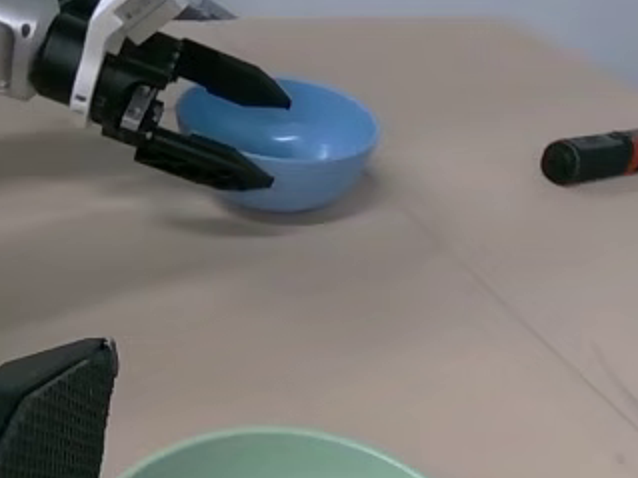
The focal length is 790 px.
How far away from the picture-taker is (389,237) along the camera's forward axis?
48.1cm

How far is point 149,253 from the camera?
1.409 feet

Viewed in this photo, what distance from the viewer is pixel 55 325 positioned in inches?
14.60

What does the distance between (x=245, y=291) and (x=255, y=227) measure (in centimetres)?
6.2

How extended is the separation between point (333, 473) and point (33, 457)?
208 millimetres

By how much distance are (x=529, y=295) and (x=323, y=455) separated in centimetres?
22.4

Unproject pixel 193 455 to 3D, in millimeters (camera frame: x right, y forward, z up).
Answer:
(-41, 255, -71)

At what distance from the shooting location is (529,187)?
0.571m

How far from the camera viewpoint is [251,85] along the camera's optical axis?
504 mm

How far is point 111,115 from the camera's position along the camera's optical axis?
416 millimetres

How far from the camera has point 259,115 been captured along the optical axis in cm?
52.4

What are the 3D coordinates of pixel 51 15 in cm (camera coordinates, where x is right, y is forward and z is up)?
(-13.9, 41.4, 11.6)

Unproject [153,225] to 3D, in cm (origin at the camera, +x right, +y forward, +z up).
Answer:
(-9.5, 45.2, 0.8)

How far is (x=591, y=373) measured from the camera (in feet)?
1.318

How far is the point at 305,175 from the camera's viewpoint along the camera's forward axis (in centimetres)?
45.1

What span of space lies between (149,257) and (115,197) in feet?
0.210

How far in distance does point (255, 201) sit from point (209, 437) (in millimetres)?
229
